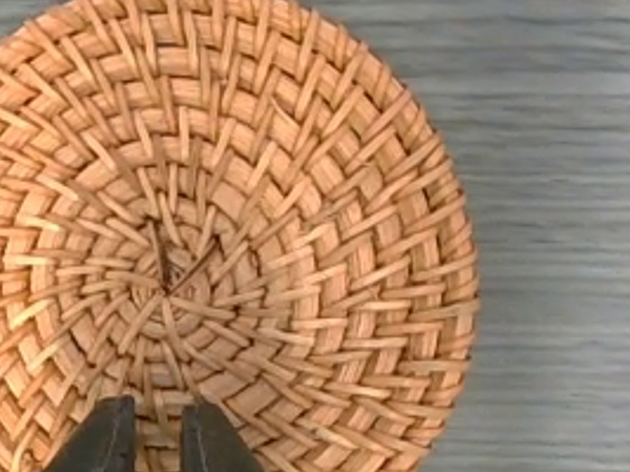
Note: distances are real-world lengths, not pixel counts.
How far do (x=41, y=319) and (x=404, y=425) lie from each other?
0.06 metres

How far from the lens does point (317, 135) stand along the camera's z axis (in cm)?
15.0

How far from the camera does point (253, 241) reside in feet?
0.49

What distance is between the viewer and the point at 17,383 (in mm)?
147

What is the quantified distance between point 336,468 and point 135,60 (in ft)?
0.24

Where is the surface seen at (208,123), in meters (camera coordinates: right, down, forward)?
(-0.017, -0.018, 0.150)

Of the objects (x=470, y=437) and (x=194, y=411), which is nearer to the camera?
(x=194, y=411)

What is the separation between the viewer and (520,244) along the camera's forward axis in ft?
0.52

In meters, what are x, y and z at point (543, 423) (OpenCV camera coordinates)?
(0.037, 0.031, 0.158)

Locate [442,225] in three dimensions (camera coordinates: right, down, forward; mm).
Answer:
(19, -1, 151)

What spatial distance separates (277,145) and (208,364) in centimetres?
3.7

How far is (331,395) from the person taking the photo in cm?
14.9

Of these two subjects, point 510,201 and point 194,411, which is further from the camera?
point 510,201

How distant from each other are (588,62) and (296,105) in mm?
48

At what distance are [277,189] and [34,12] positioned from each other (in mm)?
52

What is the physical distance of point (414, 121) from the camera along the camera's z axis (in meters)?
0.15

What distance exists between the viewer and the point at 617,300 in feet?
0.52

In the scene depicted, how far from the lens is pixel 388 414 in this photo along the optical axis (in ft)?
0.49

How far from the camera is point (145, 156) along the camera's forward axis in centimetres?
15.0
